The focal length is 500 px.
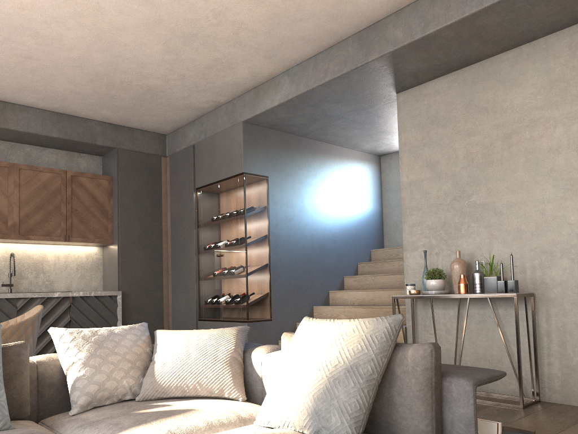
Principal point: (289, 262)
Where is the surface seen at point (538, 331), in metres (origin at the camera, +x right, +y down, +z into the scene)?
(1.89, 0.52, 3.78)

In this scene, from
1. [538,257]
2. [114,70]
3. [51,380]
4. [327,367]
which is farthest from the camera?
[114,70]

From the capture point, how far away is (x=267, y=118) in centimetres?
540

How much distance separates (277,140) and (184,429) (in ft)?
14.3

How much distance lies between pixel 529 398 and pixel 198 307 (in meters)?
3.75

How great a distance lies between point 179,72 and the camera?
4889mm

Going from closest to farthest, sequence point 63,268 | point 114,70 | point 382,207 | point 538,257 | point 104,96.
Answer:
point 538,257 → point 114,70 → point 104,96 → point 63,268 → point 382,207

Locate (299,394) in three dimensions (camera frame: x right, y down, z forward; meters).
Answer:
(0.04, 0.46, 1.76)

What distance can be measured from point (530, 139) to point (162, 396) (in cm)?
329

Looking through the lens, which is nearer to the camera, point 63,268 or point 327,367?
point 327,367

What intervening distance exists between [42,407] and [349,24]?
357 centimetres

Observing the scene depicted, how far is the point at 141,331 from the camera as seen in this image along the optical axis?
264cm

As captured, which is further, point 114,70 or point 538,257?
point 114,70

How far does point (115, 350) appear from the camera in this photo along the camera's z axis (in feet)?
7.92

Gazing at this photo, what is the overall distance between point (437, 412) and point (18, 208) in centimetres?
542

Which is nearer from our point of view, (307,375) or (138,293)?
(307,375)

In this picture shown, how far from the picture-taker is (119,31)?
4109mm

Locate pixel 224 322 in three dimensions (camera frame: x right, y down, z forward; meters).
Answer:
(-0.72, 0.68, 5.63)

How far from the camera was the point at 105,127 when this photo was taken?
20.3 feet

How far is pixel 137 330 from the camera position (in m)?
2.62

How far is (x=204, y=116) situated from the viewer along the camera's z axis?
605cm

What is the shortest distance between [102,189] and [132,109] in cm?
110

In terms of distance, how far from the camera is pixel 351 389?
164 cm
